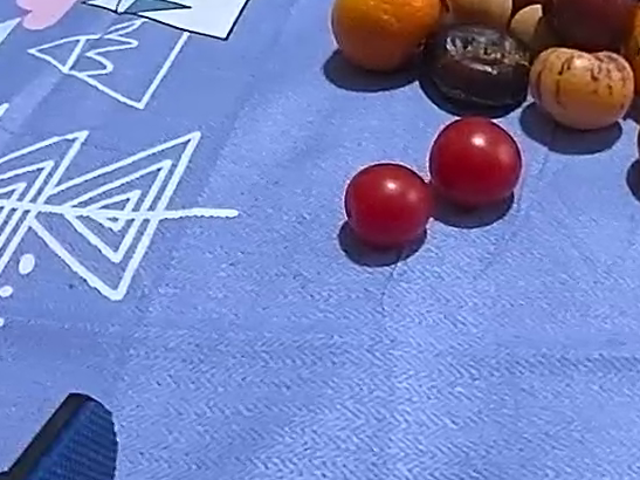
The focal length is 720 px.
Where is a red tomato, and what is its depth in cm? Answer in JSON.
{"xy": [475, 162], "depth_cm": 23.6}
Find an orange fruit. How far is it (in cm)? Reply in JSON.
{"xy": [384, 13], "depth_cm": 28.5}
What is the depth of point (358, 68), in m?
0.31
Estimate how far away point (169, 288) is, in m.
0.22
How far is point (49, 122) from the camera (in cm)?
29.1
